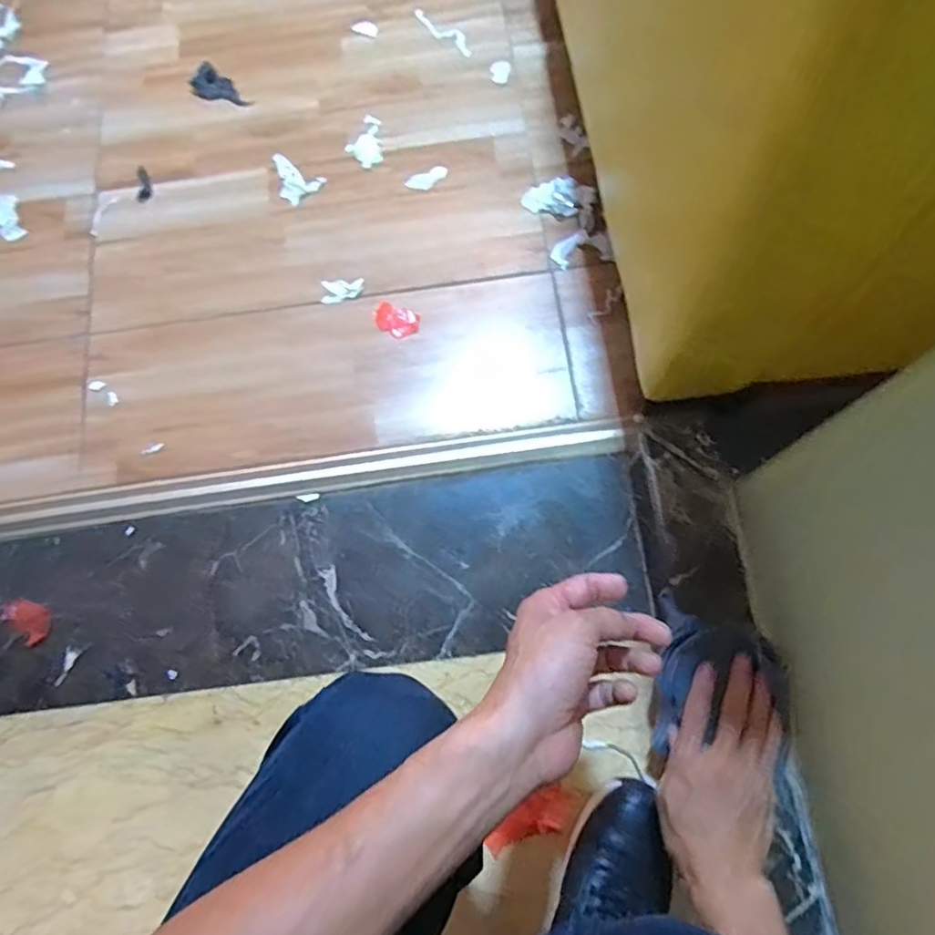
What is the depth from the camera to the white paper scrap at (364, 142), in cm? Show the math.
Edges: (366, 115), (366, 169)
Physical size across the line of sight ≈ 7.5 cm
Size in the image = 169 - 115 = 54 px
Focal length ≈ 610 px
Distance from the camera = focal length * physical size / size in the image = 610 * 7.5 / 54 = 84.7 cm
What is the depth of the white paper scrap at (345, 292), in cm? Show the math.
Edges: (322, 286), (364, 283)
Physical size across the line of sight ≈ 5.4 cm
Size in the image = sqrt((364 - 322)^2 + (286 - 283)^2) = 42 px
Distance from the camera = focal length * physical size / size in the image = 610 * 5.4 / 42 = 78.4 cm
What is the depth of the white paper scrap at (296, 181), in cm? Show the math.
Edges: (272, 158), (323, 186)
Physical size across the line of sight ≈ 7.9 cm
Size in the image = sqrt((323 - 272)^2 + (186 - 158)^2) = 58 px
Distance from the camera = focal length * physical size / size in the image = 610 * 7.9 / 58 = 83.1 cm
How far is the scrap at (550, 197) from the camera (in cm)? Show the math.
Edges: (520, 200), (580, 201)
Physical size across the line of sight ≈ 7.7 cm
Size in the image = sqrt((580 - 520)^2 + (201 - 200)^2) = 60 px
Distance from the camera = focal length * physical size / size in the image = 610 * 7.7 / 60 = 78.3 cm
